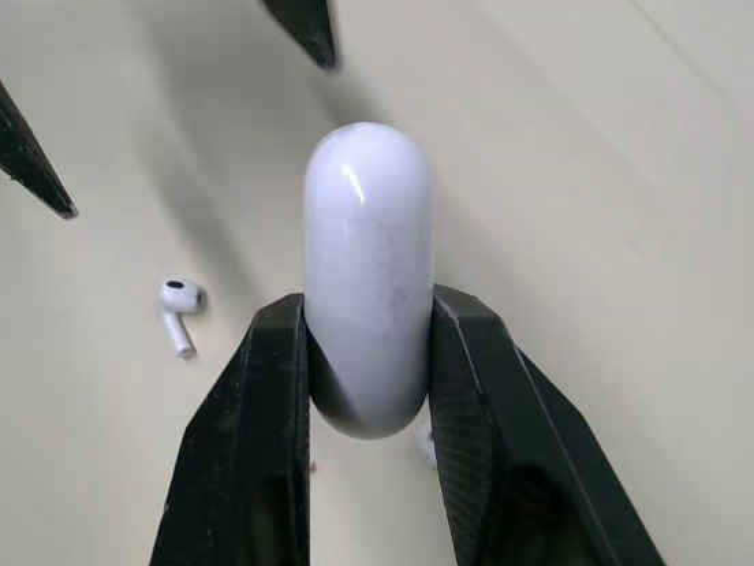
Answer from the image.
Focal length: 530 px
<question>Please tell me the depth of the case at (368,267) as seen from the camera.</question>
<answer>roughly 77mm</answer>
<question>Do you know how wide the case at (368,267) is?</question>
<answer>roughly 20mm</answer>
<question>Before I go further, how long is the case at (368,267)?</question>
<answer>roughly 49mm</answer>
